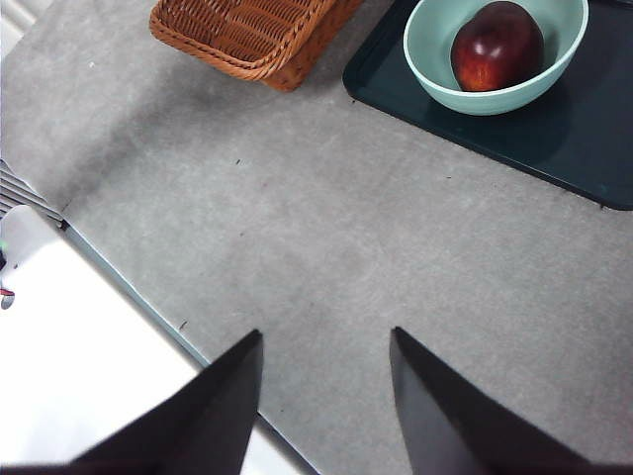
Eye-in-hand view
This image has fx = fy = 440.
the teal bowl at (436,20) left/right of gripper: Right
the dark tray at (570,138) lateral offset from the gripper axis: Right by 17 centimeters
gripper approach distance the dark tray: 22 centimeters
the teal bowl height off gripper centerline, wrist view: Up by 10 centimeters
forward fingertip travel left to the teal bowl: 29 centimeters
